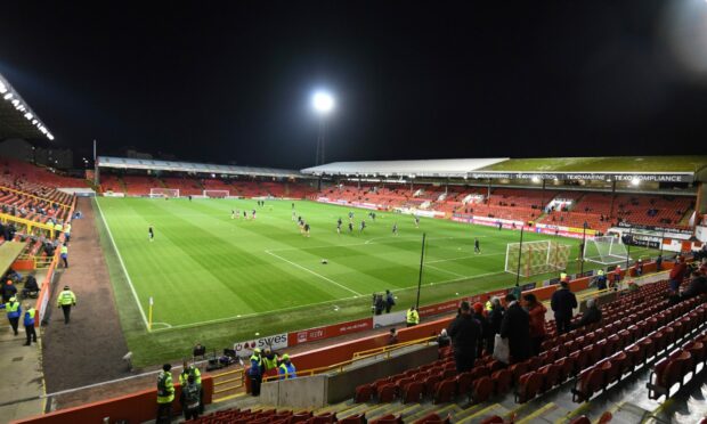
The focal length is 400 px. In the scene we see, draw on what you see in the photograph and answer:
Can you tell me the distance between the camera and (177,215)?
47.7 meters

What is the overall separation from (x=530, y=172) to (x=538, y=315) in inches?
1951

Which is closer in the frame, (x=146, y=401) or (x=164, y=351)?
(x=146, y=401)

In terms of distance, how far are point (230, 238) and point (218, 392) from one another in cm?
2462

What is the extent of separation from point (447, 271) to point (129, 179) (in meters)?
74.3

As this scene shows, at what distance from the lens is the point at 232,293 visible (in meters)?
20.1

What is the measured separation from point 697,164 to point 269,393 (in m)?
49.5

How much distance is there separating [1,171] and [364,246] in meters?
46.7

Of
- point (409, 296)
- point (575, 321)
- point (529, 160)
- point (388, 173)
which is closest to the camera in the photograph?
point (575, 321)

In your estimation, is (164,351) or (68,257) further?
(68,257)

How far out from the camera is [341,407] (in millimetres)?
7949

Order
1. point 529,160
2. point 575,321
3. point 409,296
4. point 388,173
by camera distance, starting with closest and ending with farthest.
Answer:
point 575,321 → point 409,296 → point 529,160 → point 388,173

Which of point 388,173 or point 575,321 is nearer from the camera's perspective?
point 575,321

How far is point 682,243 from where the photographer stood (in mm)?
38156

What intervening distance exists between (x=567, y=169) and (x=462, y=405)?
52.1 meters

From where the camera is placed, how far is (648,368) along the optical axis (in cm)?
804

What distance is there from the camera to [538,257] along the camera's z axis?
2830 cm

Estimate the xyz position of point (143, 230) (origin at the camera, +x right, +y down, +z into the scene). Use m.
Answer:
(-19.02, 1.70, 36.06)

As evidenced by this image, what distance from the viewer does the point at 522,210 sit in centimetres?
5678

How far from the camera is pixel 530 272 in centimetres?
2781

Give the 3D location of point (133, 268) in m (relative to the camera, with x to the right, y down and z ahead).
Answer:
(-13.07, 3.36, 23.75)

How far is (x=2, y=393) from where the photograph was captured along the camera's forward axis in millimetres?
10367

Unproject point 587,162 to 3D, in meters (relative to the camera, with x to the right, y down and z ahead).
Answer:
(31.15, -6.59, 53.03)
